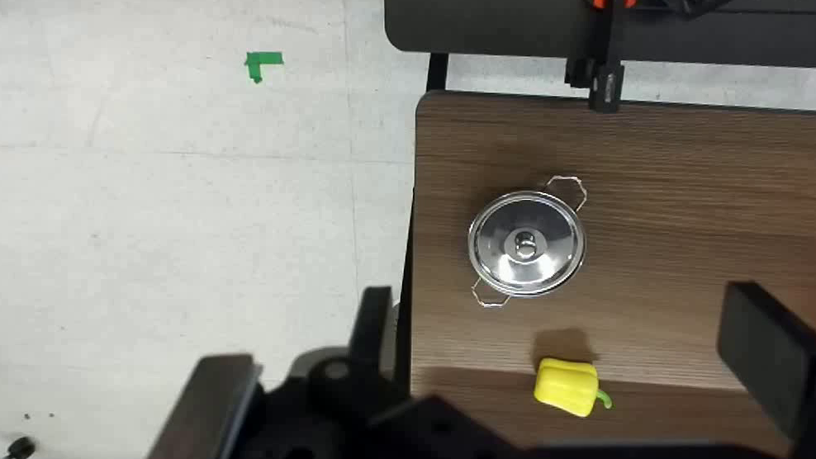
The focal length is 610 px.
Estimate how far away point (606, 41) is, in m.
0.434
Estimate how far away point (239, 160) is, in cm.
132.0
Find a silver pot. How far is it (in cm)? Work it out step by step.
Position in the image: (525, 229)
Edge pixels: (472, 264), (581, 223)
Apparent size = sqrt((581 - 472)**2 + (264 - 223)**2) = 116 px
Physical size ~ 10.1 cm
Depth = focal length * physical size / apparent size = 610 * 10.1 / 116 = 53.1 cm
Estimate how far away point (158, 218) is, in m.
1.402
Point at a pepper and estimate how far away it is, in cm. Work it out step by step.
Position in the image: (566, 385)
Edge pixels: (570, 412), (578, 362)
Apparent size = sqrt((578 - 570)**2 + (412 - 362)**2) = 51 px
Physical size ~ 5.2 cm
Depth = focal length * physical size / apparent size = 610 * 5.2 / 51 = 62.2 cm
